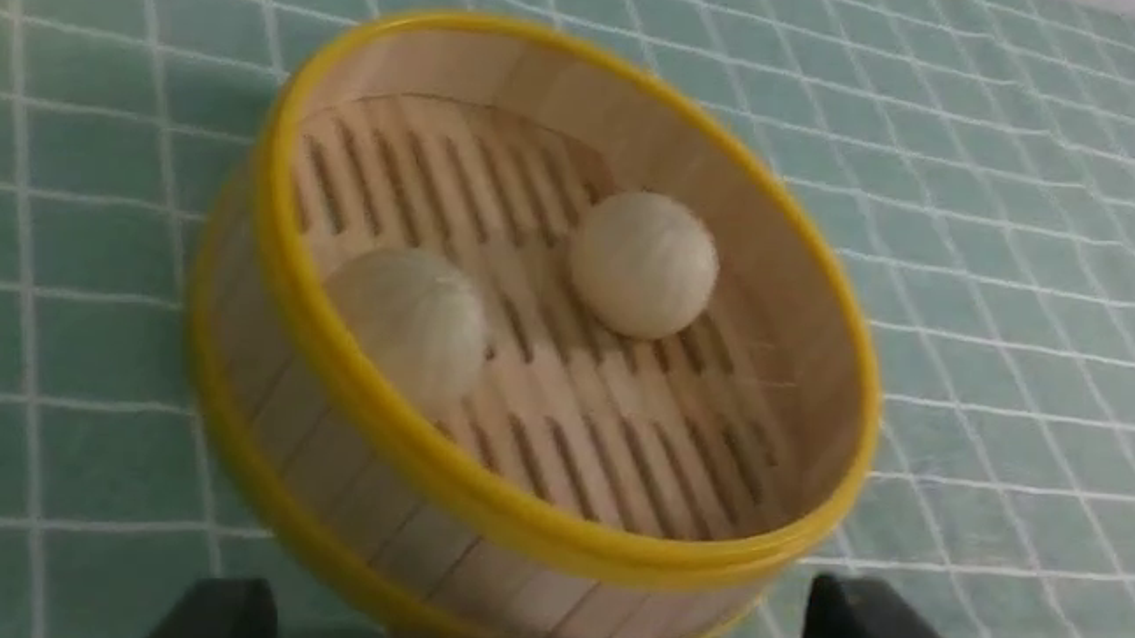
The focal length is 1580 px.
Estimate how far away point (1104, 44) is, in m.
1.022
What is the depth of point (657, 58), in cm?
73.4
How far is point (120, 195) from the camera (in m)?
0.509
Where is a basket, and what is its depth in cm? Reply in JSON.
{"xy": [524, 507], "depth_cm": 40.3}
